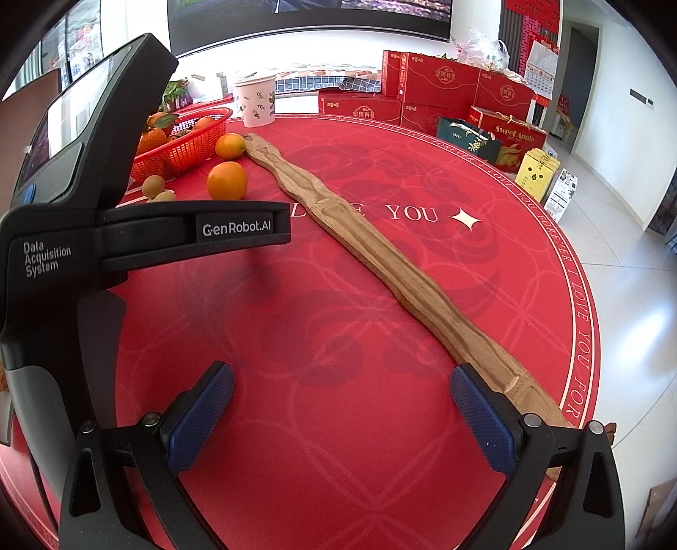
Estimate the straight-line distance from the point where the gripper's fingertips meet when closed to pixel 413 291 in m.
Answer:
0.05

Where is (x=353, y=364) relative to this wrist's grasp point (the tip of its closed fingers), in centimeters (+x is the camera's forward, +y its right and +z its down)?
(-1.2, 0.5, -0.2)

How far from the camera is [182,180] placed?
23.5cm

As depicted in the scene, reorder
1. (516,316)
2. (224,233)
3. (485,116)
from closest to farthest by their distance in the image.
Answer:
1. (224,233)
2. (516,316)
3. (485,116)

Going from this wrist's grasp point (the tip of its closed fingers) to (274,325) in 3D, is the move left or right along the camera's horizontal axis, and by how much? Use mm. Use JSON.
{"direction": "left", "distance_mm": 35}

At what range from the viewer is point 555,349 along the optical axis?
0.12 m

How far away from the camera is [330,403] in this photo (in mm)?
106

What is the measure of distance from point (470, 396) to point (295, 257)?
0.401 ft

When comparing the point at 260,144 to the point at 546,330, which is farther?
the point at 260,144

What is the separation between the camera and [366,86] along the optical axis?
1143 mm

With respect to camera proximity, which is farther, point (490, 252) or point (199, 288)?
point (490, 252)

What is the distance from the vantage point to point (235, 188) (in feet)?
0.62

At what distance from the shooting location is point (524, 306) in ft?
0.44

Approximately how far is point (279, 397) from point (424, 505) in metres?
0.08

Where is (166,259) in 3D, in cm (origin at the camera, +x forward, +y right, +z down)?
(6.4, -5.2, -0.9)

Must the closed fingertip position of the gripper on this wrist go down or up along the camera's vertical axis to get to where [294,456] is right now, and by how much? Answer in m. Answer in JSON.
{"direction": "down", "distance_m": 0.032}

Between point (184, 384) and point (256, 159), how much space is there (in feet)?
0.74

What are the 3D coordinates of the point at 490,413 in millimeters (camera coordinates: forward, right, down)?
(70, 50, 42)

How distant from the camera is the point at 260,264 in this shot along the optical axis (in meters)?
0.15

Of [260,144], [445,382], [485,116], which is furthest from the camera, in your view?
[485,116]

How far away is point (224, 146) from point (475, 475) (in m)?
0.34

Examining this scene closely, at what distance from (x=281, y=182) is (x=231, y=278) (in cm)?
10.0

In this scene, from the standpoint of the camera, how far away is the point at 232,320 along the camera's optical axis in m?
0.13

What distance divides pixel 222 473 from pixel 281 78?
1.61 m

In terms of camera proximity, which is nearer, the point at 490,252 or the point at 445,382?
the point at 445,382

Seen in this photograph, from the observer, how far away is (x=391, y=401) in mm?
106

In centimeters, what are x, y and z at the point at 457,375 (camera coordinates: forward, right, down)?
(10.2, 5.1, 3.7)
